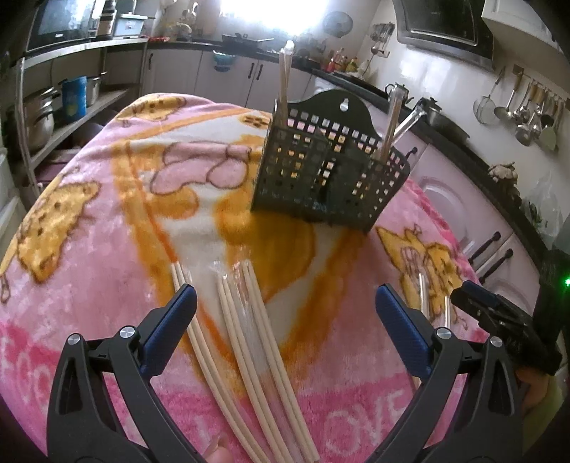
[request] Give me the range from the camera to the pink cartoon blanket @ (106, 228). Report lengths in centimeters.
[reply] 17.6 centimeters.
[request] Along the viewing direction, how far away is the dark perforated utensil holder @ (329, 167), in centimeters?
[reply] 24.7 centimeters.
[request] How far is the spot at (237, 114) from me, looking through this camera, in centimeters?
[reply] 50.0 centimeters.
[request] the depth at the spot at (131, 144), in centimeters?
[reply] 27.9 centimeters.
[request] Estimate the distance from the camera to the spot at (450, 151). Report lengths in centimeters.
[reply] 47.4 centimeters.
